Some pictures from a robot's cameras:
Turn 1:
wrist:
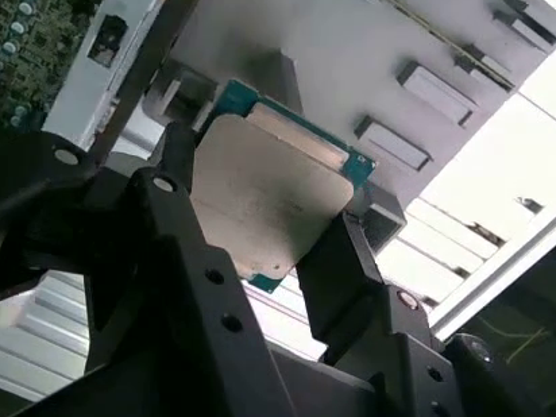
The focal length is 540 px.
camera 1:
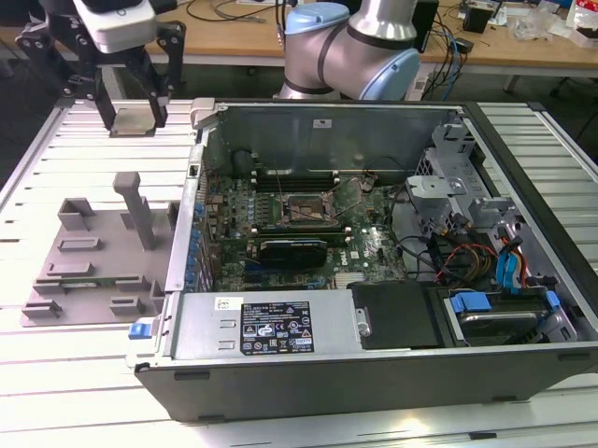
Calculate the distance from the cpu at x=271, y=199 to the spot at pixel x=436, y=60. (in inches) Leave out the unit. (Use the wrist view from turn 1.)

11

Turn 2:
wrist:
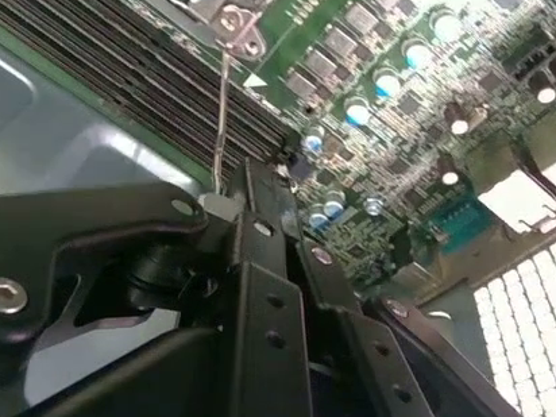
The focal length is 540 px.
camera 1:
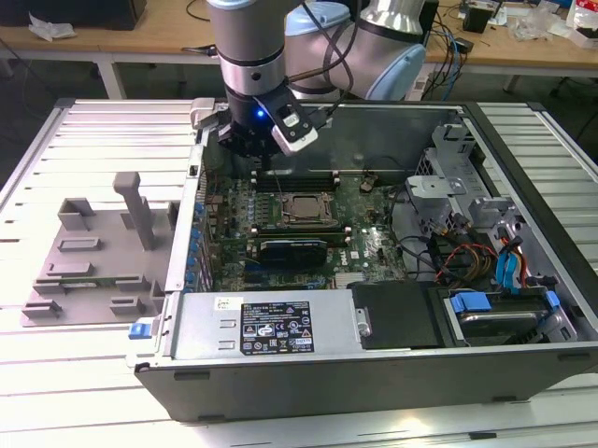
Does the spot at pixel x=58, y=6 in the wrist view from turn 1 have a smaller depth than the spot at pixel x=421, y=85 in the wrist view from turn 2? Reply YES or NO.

NO

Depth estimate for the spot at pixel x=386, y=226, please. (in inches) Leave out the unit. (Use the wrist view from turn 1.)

16

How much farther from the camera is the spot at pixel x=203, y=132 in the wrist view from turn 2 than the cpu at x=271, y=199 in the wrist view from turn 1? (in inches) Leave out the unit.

3

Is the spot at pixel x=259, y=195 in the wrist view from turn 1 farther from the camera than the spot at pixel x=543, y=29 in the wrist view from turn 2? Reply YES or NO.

NO

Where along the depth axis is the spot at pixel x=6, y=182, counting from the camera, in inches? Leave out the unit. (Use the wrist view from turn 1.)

3

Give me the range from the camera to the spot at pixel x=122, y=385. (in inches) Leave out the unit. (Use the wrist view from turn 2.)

3

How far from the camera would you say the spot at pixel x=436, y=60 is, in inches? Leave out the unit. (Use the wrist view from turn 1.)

15

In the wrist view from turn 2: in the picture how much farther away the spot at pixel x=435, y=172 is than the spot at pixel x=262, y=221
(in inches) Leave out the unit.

4

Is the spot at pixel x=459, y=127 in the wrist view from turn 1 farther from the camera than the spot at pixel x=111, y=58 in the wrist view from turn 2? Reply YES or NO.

YES

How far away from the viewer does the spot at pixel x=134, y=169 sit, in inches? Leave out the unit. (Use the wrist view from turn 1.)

5

